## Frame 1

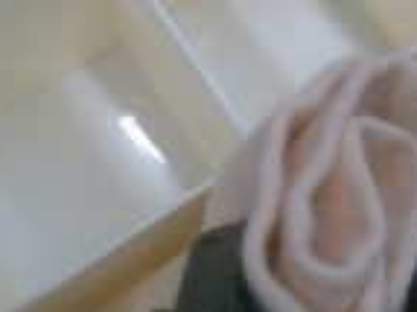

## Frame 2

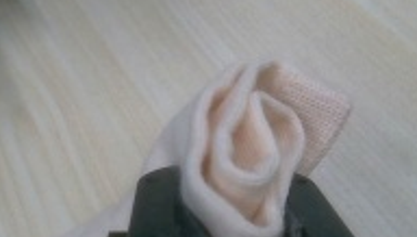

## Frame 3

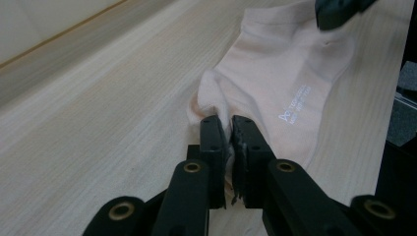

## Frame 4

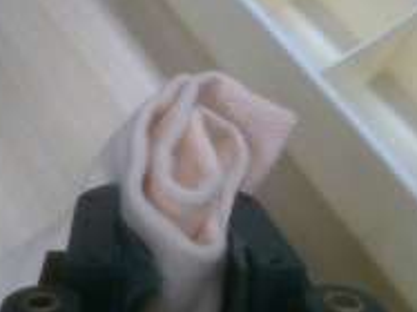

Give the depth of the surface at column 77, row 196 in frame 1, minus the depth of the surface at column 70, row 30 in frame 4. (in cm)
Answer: -8.8cm
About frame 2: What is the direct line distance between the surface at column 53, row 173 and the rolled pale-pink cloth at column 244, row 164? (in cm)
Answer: 9.8cm
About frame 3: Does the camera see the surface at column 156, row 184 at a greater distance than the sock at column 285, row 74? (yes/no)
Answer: no
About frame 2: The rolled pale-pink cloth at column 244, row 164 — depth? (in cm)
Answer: 9.1cm
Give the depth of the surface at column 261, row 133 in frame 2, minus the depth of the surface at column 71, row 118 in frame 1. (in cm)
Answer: -8.4cm
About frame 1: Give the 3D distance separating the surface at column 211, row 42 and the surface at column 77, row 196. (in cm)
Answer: 5.7cm
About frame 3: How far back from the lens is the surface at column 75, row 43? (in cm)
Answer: 16.0cm
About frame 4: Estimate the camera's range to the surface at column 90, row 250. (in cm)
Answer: 7.2cm
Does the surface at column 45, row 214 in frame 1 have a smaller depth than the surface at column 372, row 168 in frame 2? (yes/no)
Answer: no
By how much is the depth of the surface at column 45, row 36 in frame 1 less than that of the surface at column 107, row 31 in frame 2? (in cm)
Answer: 3.5cm
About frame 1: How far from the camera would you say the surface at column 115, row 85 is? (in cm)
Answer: 17.9cm
